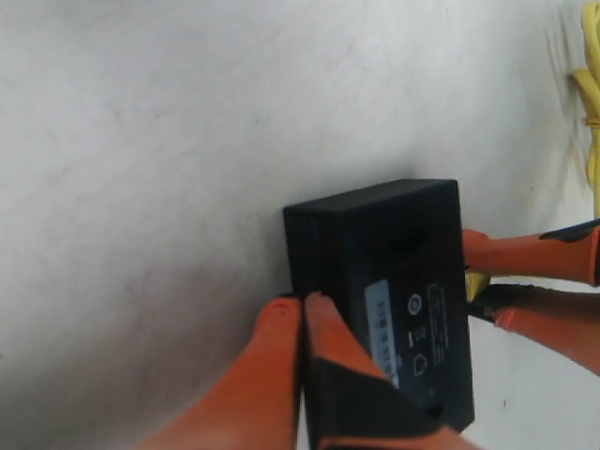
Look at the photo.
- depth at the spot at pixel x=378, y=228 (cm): 12
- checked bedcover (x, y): Not in view.
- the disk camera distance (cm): Not in frame.
